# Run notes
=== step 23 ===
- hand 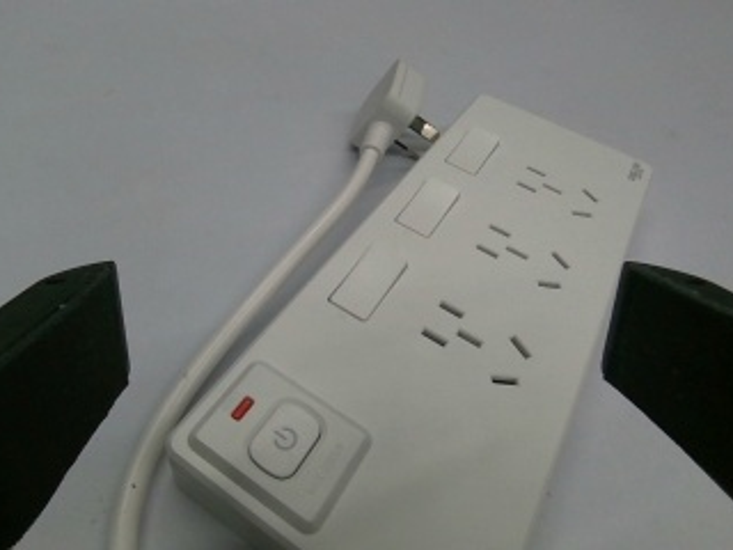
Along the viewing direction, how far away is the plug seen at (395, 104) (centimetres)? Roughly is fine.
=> It's about 22cm away.
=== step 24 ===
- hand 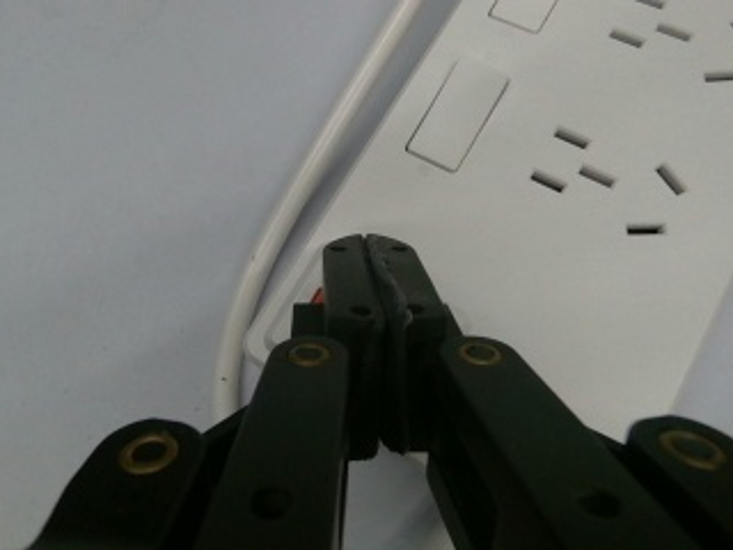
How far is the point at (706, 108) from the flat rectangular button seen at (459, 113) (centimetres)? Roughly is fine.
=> approx 6cm
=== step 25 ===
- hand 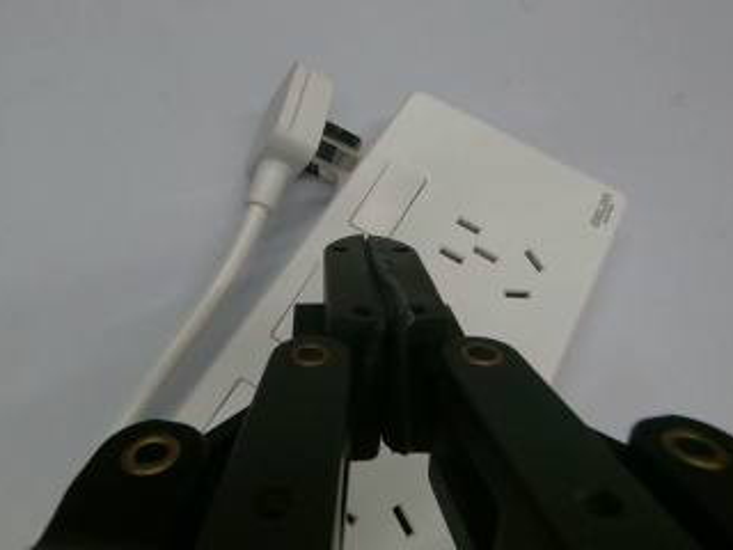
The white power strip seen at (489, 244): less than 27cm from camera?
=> yes
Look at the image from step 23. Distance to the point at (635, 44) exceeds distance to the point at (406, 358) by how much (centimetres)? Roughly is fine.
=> Close to 23cm.
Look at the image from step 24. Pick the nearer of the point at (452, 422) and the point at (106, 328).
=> The closer one is the point at (452, 422).
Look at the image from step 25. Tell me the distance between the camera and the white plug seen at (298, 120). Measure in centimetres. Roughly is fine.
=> Depth: 16cm.
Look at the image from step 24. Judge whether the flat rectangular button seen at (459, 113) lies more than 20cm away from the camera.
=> no
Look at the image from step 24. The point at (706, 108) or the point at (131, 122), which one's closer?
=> The point at (706, 108) sits closer.
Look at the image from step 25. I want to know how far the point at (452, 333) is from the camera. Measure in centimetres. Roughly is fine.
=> 8cm.
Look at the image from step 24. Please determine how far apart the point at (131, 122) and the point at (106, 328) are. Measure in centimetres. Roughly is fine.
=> I'd say 7cm.
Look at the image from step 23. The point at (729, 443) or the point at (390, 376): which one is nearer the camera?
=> The point at (729, 443), I think.
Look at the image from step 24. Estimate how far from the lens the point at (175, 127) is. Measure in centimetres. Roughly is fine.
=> About 16cm.
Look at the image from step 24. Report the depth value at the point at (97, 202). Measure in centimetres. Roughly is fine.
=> Around 15cm.
